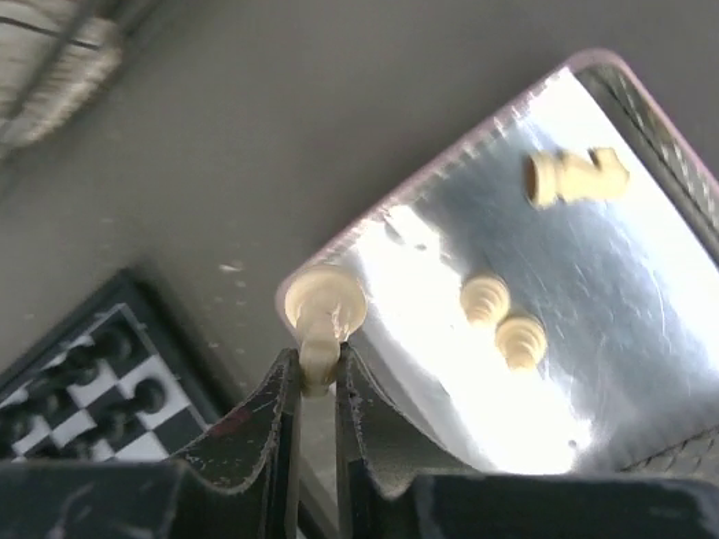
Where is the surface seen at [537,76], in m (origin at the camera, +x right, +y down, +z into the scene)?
(0.081, -0.088, 0.251)

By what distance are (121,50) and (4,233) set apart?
154 millimetres

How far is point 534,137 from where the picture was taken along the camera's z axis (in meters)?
0.25

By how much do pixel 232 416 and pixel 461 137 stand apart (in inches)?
8.04

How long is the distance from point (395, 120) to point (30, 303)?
10.69 inches

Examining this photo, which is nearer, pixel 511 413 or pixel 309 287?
pixel 309 287

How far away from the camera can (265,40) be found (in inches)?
11.06

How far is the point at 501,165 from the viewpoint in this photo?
258 millimetres

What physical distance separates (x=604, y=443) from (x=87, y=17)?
29.2 centimetres

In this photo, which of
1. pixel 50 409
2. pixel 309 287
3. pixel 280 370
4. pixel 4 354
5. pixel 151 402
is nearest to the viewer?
pixel 280 370

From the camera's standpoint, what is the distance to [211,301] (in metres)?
0.31

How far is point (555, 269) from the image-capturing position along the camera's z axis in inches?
10.19

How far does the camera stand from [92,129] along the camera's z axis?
12.48 inches

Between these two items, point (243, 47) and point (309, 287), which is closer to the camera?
point (309, 287)

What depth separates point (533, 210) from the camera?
0.26 meters

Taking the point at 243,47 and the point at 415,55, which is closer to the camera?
the point at 415,55

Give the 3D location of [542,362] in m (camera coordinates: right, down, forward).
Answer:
(0.090, 0.046, 0.267)

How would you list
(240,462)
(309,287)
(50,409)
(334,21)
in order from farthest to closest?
(50,409), (334,21), (309,287), (240,462)

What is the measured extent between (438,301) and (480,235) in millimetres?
39

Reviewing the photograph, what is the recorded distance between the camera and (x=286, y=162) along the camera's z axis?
0.948 ft

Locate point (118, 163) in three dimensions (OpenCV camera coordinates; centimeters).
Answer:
(-14.4, -6.3, 31.6)

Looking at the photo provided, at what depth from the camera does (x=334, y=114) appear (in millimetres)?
278

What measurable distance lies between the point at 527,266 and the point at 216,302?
174mm
